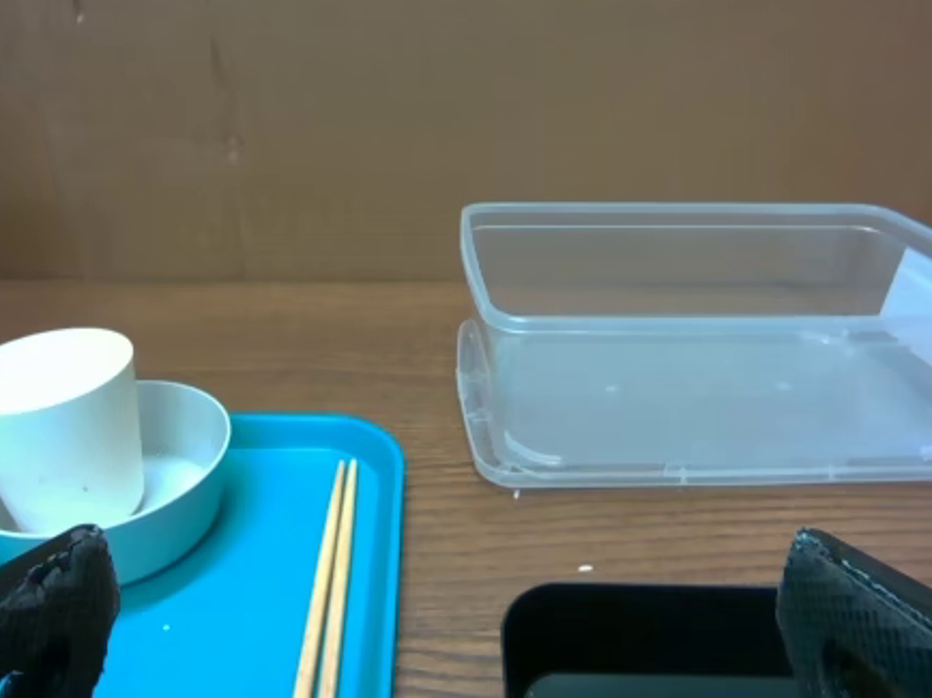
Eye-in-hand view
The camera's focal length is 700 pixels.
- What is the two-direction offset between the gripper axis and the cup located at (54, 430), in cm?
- Left 16.5 centimetres, down 9.6 centimetres
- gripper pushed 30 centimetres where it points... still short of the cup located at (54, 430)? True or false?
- False
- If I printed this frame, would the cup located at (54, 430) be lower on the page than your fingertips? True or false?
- False
